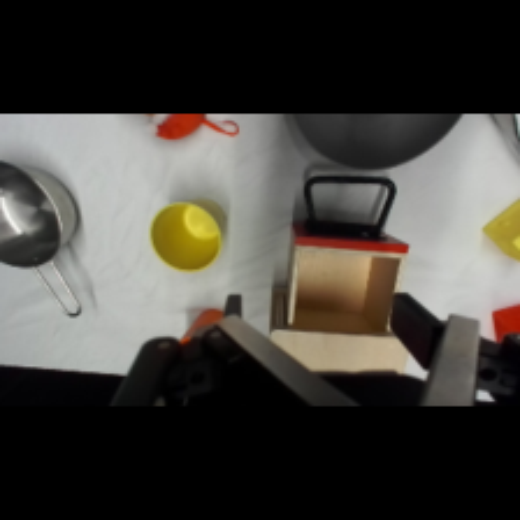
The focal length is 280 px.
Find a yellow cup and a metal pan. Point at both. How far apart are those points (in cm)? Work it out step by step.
Yellow cup: at (186, 237), depth: about 38.0 cm
Metal pan: at (363, 142), depth: about 32.3 cm
Offset in the image plane: about 24.2 cm
Depth offset = 38.0 - 32.3 = 5.7 cm
Total distance = sqrt(offset in the image plane^2 + depth offset^2) = sqrt(24.2^2 + 5.7^2) = 24.9 cm
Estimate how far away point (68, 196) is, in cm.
37.6
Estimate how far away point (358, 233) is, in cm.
32.3
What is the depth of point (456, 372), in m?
0.079
